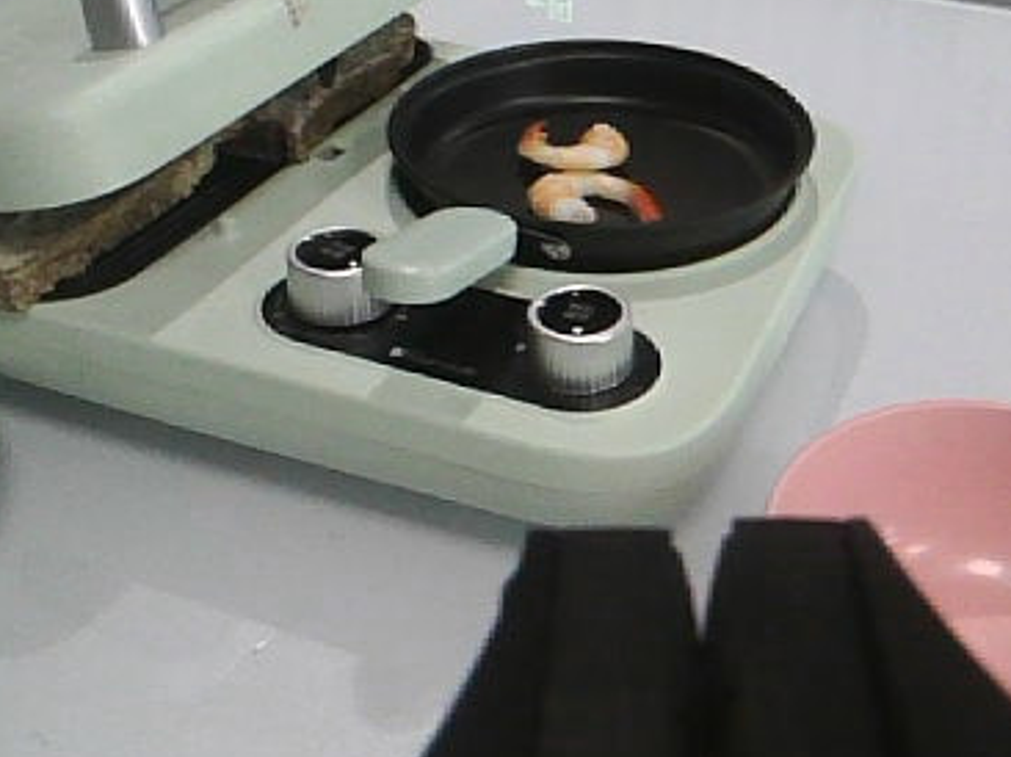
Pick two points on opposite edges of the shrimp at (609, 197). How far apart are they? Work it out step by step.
Real size ≈ 4.7 cm
Edges: (528, 197), (656, 197)
Size in the image = 656 - 528 = 128 px
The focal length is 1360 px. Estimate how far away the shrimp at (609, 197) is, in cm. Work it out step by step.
Distance = focal length × real size / size in the image = 1360 × 4.7 / 128 = 49.9 cm
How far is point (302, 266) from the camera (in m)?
0.423
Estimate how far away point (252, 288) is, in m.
0.448
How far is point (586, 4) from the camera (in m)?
0.849
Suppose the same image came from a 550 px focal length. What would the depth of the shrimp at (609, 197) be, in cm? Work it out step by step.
Distance = focal length × real size / size in the image = 550 × 4.7 / 128 = 20.2 cm
